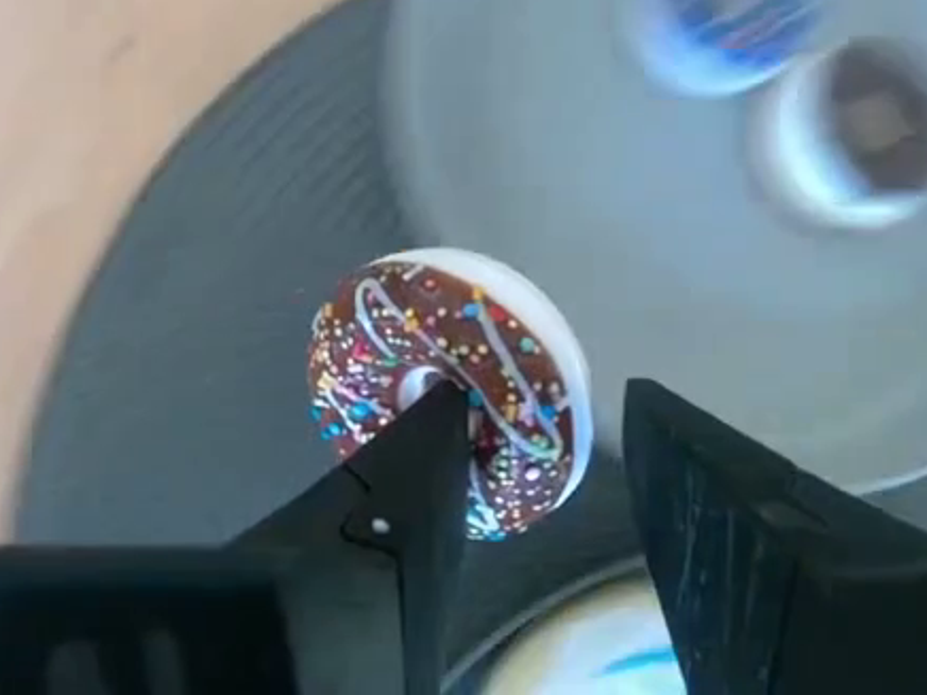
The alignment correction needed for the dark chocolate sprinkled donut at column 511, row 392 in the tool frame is 6 millimetres left and 11 millimetres up.
